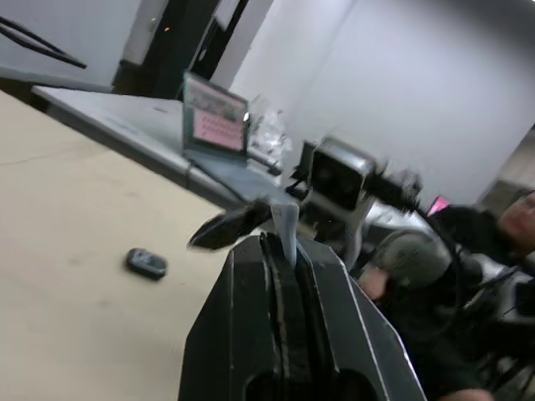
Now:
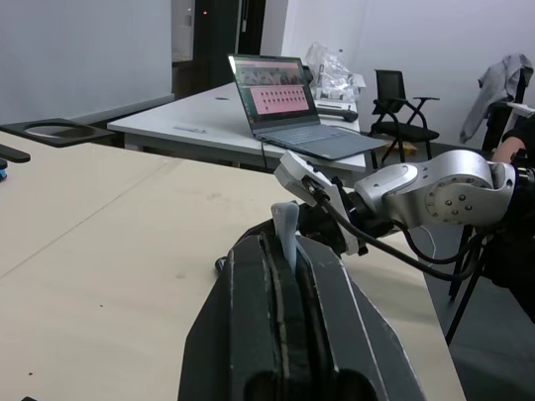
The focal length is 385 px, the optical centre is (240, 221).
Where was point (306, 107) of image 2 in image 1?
[240, 147]
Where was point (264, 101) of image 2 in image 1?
[203, 126]
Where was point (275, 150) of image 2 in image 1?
[200, 174]
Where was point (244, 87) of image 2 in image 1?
[189, 106]
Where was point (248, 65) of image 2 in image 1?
[199, 88]
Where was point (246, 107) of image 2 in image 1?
[184, 125]
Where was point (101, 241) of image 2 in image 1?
out of view
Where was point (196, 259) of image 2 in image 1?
[96, 250]
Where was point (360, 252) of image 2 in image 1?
hidden
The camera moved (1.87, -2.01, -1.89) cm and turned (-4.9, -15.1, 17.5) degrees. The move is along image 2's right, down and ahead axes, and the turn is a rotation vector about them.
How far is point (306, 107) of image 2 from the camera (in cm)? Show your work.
In image 1: (240, 147)
Lens distortion: small
With the camera's turn undone = (240, 147) rotated by (4.9, 15.1, -17.5) degrees = (314, 98)
Parallax in y = 98 - 107 = -9 px, too small to triangulate
Depth: about 121.6 cm
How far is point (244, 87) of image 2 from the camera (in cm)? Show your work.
In image 1: (189, 106)
Lens distortion: small
With the camera's turn undone = (189, 106) rotated by (4.9, 15.1, -17.5) degrees = (252, 77)
Parallax in y = 77 - 87 = -10 px
Pixels from centre = 77 - 221 = -144 px
Depth = (focal length * move down - pixels from centre * move ahead) / parallax = (385 * (-2.01) - (-144) * (-1.89)) / (-10) = (-773.85 - 272.16) / (-10) = -1046.01 / (-10) = 104.6 cm
